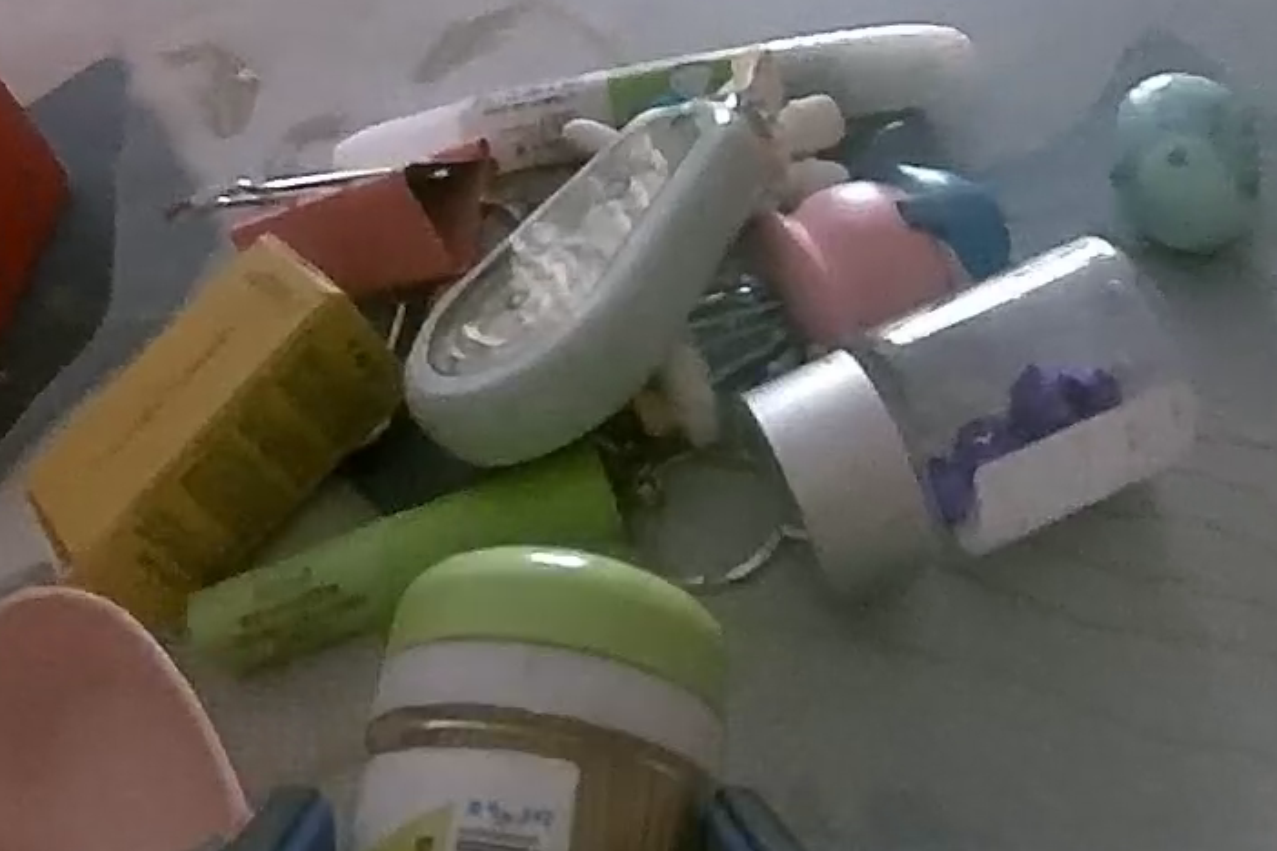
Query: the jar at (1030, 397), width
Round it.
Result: Looks like 0.04 m.
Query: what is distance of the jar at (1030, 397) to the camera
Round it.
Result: About 0.21 m from the camera.
